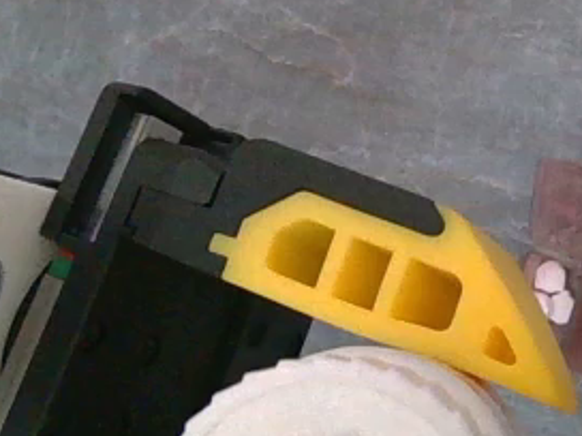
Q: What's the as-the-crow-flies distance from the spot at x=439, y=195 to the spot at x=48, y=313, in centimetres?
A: roughly 24.4 centimetres
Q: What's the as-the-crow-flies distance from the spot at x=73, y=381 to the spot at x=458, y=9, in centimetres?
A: roughly 28.0 centimetres
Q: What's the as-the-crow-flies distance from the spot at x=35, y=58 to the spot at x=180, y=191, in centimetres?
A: roughly 42.4 centimetres
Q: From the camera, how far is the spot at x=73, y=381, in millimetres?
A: roughly 155 millimetres
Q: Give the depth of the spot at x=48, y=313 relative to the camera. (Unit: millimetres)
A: roughly 163 millimetres
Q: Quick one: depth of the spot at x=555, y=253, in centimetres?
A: roughly 32.3 centimetres
